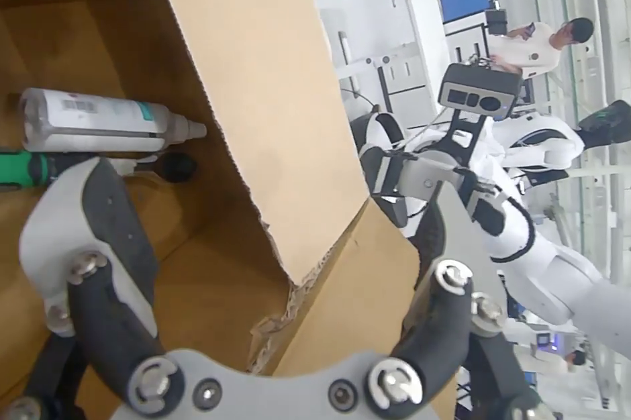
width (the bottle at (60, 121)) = 3.6cm
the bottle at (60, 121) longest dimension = 11.7cm
